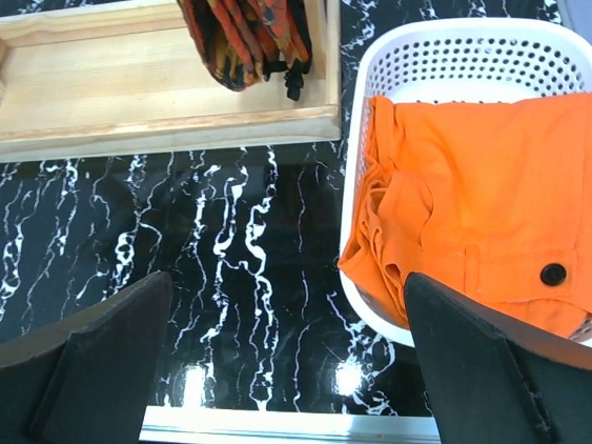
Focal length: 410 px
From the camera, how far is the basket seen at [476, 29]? I'd estimate 455 mm.
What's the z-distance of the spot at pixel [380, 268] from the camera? It's 357 mm away.
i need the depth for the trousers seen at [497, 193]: Its depth is about 394 mm.
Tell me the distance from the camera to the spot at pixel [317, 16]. Looks like 460 mm.
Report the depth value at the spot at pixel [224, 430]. It's roughly 416 mm from the lens.
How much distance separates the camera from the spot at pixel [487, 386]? 95 mm from the camera.
